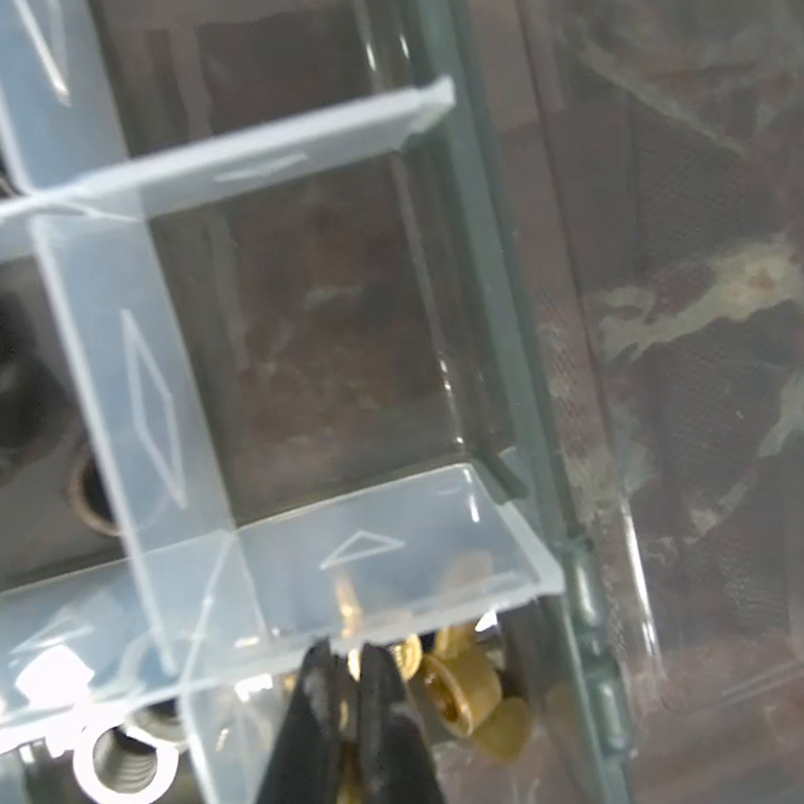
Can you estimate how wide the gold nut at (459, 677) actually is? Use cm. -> 1.6
